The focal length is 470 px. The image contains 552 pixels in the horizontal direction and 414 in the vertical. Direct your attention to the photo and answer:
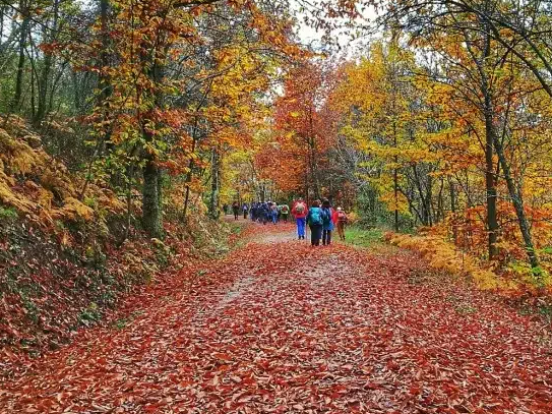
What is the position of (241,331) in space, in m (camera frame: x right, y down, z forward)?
(-0.49, 1.90, 7.19)

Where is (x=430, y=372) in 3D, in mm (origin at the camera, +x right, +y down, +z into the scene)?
(1830, 1960, 5232)

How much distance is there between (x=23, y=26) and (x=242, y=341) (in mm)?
8699

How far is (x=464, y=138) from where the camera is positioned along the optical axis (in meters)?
12.9

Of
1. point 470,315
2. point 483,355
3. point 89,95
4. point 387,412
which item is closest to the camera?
point 387,412

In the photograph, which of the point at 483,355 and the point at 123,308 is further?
the point at 123,308

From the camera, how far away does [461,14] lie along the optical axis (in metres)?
8.28

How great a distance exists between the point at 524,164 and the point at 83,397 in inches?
465

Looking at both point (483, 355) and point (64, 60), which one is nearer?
point (483, 355)

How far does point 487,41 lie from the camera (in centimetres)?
993

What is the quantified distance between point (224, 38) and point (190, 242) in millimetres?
6359

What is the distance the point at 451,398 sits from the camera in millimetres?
4543

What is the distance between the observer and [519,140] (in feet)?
40.6

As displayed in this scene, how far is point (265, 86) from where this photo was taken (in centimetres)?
1438

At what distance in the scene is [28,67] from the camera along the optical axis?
52.3 ft

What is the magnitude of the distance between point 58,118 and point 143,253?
4428 mm

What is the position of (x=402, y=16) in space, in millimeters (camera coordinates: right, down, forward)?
(1982, -2930, 7236)

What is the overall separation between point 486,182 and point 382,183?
7162 mm

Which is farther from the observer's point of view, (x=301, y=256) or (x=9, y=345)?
(x=301, y=256)

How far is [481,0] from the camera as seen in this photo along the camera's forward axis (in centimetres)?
835

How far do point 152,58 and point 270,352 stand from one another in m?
7.33

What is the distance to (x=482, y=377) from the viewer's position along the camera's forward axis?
530 centimetres

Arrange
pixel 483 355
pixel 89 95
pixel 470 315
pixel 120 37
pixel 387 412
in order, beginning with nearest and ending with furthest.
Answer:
pixel 387 412, pixel 483 355, pixel 470 315, pixel 120 37, pixel 89 95
